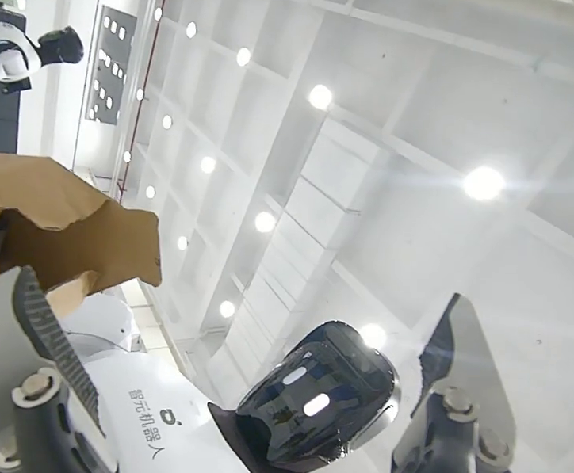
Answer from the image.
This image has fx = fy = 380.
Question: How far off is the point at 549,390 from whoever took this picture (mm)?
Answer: 3150

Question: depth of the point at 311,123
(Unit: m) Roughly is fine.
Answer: 5.71

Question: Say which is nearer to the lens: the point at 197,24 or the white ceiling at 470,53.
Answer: white ceiling at 470,53

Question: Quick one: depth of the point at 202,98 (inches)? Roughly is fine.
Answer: 276

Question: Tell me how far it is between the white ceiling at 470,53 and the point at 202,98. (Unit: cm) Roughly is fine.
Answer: 445

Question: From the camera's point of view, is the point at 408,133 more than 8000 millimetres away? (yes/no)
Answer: No.

